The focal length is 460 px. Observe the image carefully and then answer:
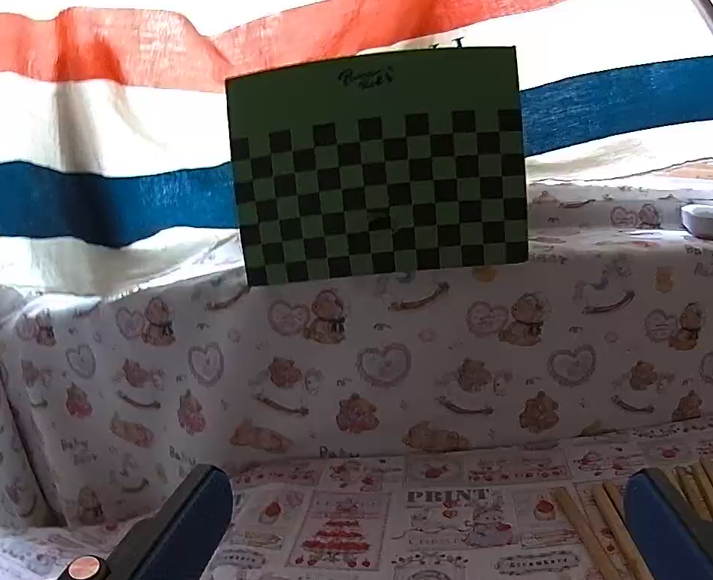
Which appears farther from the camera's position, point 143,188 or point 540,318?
point 143,188

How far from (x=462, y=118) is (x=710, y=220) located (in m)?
0.231

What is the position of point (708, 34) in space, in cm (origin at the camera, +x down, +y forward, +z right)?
(-25.8, 29.5, 31.6)

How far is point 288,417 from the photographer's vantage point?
1.099ft

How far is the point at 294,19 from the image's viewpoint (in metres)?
0.318

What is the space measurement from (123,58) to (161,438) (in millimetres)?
309

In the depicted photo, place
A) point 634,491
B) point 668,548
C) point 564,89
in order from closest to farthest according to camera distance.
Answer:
point 668,548 < point 634,491 < point 564,89

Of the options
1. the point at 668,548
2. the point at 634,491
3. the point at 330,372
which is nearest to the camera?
the point at 668,548

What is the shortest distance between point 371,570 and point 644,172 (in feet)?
1.326

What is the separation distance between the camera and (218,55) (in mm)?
326

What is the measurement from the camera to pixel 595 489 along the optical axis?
0.253m

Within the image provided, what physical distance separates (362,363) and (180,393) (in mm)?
149

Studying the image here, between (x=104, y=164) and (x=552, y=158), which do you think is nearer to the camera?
(x=104, y=164)

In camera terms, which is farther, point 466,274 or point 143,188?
point 143,188

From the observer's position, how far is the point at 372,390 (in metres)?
0.321

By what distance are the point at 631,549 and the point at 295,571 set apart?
0.624 feet

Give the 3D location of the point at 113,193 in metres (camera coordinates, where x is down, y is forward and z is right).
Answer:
(-0.081, 0.335, -0.199)

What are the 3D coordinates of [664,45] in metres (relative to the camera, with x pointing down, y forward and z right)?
(-0.245, 0.324, 0.278)

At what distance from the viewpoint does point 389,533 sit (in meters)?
0.251

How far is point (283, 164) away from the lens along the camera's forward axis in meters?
0.271

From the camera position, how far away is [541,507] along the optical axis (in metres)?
0.248

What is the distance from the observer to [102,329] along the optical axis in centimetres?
34.1

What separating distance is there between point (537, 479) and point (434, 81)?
26.4cm
